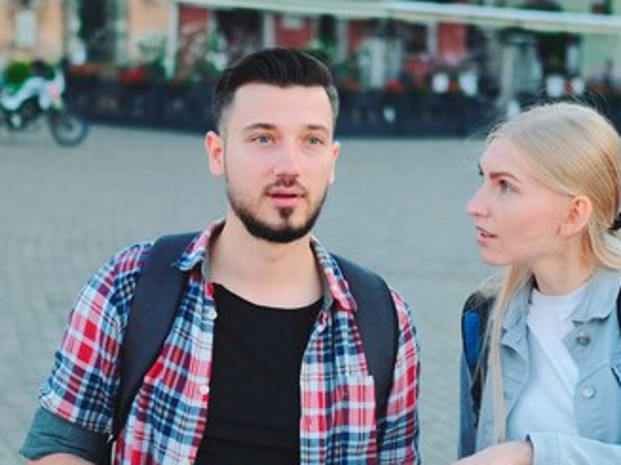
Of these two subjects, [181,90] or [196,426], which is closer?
[196,426]

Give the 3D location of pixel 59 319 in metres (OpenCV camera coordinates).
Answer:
(-1.39, 0.48, 10.43)

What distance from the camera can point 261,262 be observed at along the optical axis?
284 centimetres

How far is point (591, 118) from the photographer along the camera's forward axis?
2.91 meters

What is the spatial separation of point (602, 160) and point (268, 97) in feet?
1.74

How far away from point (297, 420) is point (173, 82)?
28977 millimetres

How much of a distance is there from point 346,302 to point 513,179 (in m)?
0.32

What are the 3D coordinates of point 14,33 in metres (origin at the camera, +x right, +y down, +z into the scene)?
(-6.57, -4.42, 41.93)

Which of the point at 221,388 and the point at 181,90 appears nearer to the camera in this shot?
the point at 221,388

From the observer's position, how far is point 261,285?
9.38 ft

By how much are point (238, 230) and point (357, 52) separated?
32480 millimetres

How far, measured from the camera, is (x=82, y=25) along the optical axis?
43.9 meters

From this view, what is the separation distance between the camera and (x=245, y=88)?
283 centimetres

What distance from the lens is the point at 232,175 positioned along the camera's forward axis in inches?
110

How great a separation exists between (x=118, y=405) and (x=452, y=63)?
1251 inches

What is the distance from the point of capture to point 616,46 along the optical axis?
37571mm

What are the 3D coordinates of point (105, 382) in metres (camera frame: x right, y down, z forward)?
(-0.31, 0.23, 2.85)

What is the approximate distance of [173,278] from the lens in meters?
2.83

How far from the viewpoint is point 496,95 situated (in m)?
36.4

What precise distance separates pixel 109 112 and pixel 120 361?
102ft

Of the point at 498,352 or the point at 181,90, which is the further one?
the point at 181,90
